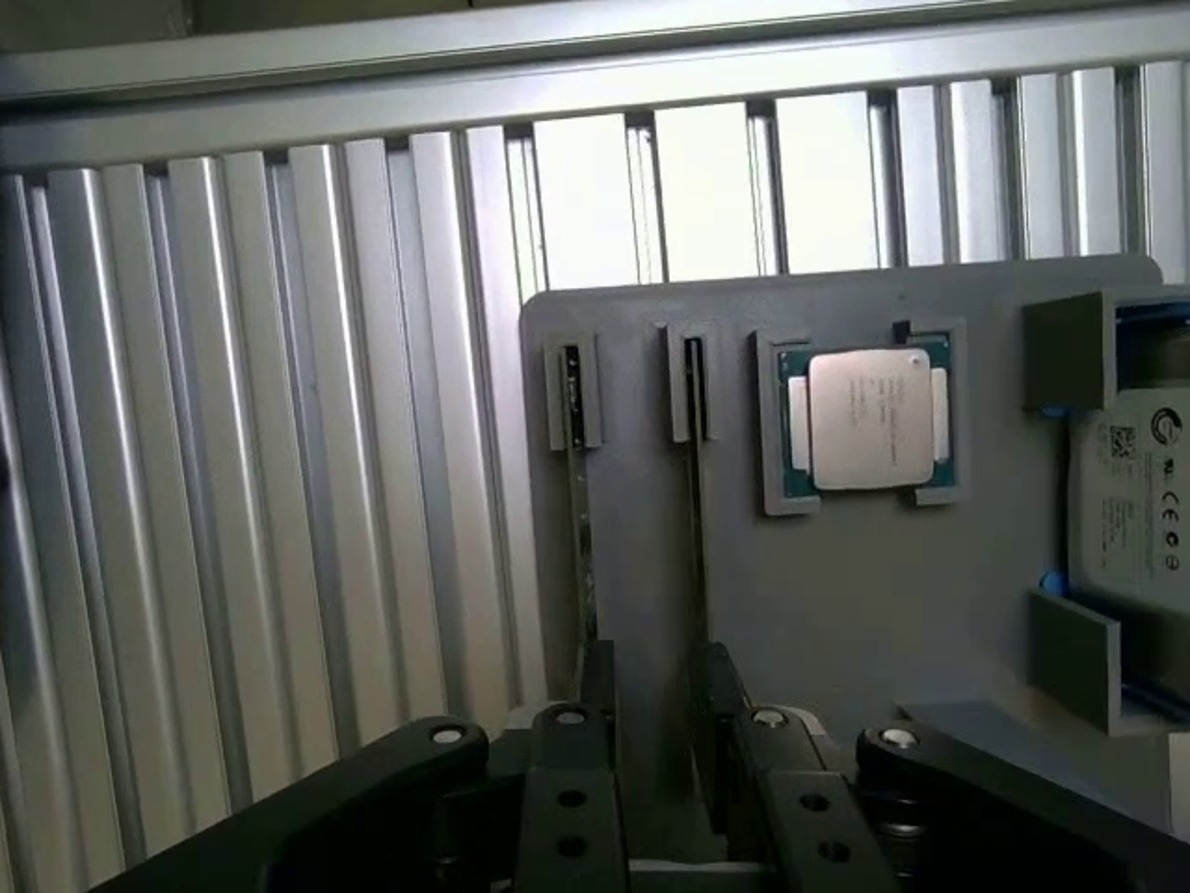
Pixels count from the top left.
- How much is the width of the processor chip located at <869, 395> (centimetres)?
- 3.8 cm
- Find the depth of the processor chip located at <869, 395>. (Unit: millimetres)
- Somewhere near 222 mm.
